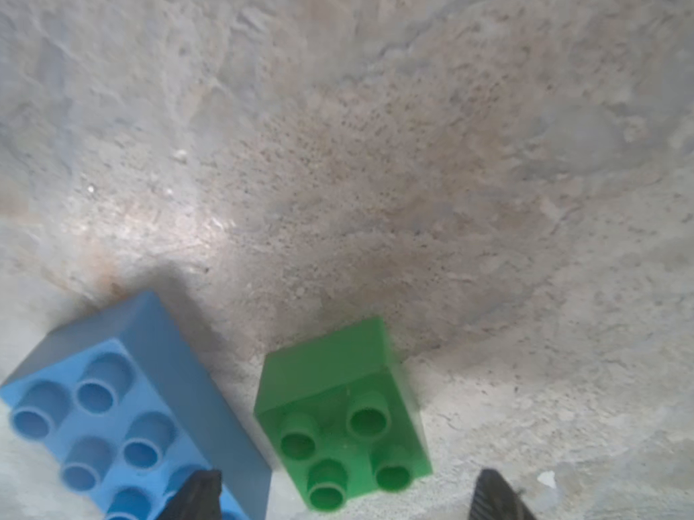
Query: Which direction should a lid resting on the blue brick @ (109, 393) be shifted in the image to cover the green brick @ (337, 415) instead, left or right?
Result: right
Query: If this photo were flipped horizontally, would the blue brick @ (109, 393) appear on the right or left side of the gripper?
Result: right
